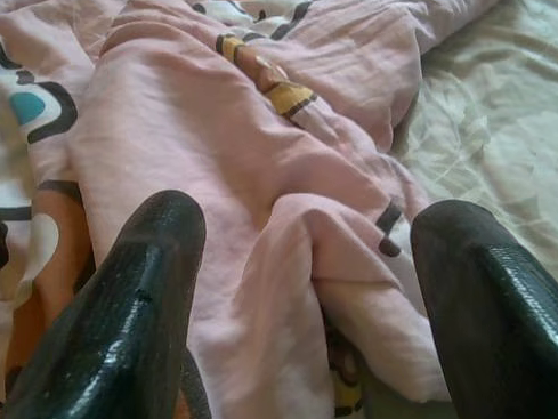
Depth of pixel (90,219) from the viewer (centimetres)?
19.7 centimetres

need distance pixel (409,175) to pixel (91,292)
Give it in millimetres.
232 millimetres

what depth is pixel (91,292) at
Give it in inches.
2.5 inches

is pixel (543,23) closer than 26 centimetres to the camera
no

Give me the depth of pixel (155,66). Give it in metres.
0.264 metres

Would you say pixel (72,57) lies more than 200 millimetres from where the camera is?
yes

